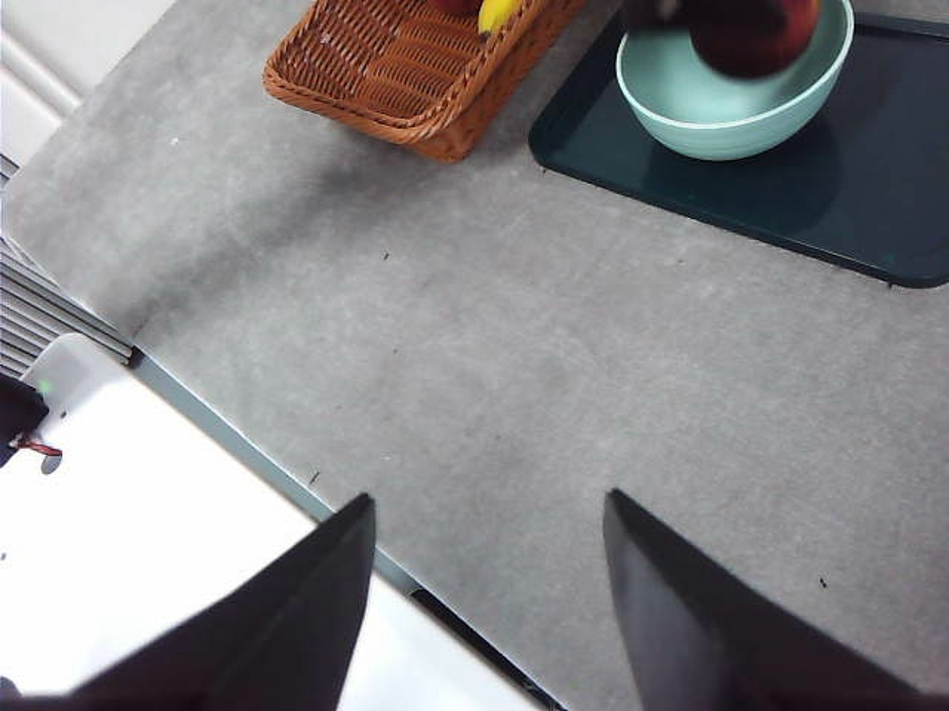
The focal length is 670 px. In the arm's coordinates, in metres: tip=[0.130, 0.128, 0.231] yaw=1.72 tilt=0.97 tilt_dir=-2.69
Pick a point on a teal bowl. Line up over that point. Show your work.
Teal bowl: at (700, 111)
Spot straight below the gripper: (676, 653)
Gap right in the image ≈ 0.057 m
Gap up in the image ≈ 0.303 m
Image right, in the arm's axes = (cos(yaw), sin(yaw)) = (cos(1.72), sin(1.72)) = (-0.149, 0.989)
Image up, in the arm's axes = (-sin(yaw), cos(yaw)) = (-0.989, -0.149)
Move = gap right × image right + gap up × image up = 0.057 × (-0.149, 0.989) + 0.303 × (-0.989, -0.149) = (-0.308, 0.011) m
Target = tip + move = (0.130, 0.128) + (-0.308, 0.011) = (-0.178, 0.139) m
Length of the move = √((-0.308)² + 0.011²) = 0.308 m
Already lined up (within 0.02 m)? 0.308 ≥ 0.02, so no
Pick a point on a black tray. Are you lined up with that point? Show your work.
Black tray: at (851, 193)
Spot straight below the gripper: (676, 653)
Gap right in the image ≈ 0.121 m
Gap up in the image ≈ 0.219 m
Image right, in the arm's axes = (cos(yaw), sin(yaw)) = (cos(1.72), sin(1.72)) = (-0.149, 0.989)
Image up, in the arm's axes = (-sin(yaw), cos(yaw)) = (-0.989, -0.149)
Move = gap right × image right + gap up × image up = 0.121 × (-0.149, 0.989) + 0.219 × (-0.989, -0.149) = (-0.235, 0.087) m
Target = tip + move = (0.130, 0.128) + (-0.235, 0.087) = (-0.105, 0.215) m
Length of the move = √((-0.235)² + 0.087²) = 0.251 m
Lined up (within 0.02 m)? 0.251 ≥ 0.02, so no
